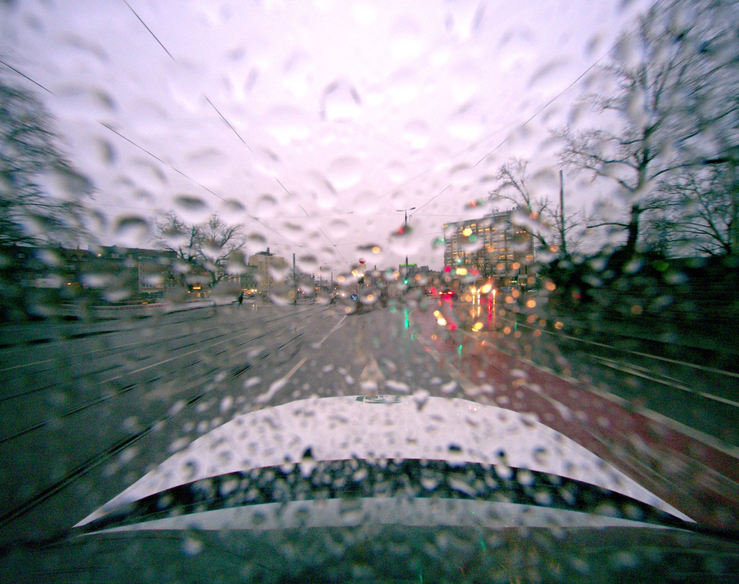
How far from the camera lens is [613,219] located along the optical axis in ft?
77.2

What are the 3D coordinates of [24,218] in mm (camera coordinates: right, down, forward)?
(-31090, -6311, 24582)

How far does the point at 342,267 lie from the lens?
18842 millimetres

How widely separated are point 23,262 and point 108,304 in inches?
216

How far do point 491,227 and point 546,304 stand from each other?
10.3 metres

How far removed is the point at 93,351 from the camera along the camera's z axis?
2222cm

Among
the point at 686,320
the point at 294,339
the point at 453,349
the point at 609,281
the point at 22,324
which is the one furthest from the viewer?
the point at 22,324

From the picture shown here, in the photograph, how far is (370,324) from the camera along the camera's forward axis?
18878 mm

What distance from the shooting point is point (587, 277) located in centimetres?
1495

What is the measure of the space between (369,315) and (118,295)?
21.6m

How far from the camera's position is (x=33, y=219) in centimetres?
2482

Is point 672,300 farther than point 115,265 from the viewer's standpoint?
No

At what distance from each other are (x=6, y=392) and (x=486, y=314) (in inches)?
3334

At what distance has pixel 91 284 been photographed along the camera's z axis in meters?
22.3

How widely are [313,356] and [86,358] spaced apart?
26.4 metres

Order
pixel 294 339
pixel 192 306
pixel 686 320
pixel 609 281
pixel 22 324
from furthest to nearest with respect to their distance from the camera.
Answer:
pixel 192 306 → pixel 22 324 → pixel 609 281 → pixel 686 320 → pixel 294 339

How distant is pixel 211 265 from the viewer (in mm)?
63975

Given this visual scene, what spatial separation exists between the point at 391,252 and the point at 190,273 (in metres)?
52.1

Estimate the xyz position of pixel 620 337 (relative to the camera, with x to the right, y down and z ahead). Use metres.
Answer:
(8.31, 1.56, 9.34)

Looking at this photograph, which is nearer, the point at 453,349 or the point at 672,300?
the point at 453,349

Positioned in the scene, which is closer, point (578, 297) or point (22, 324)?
point (578, 297)

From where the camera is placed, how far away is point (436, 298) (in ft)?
149

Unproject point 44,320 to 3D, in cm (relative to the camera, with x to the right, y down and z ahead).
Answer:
(-2516, 224, 2109)
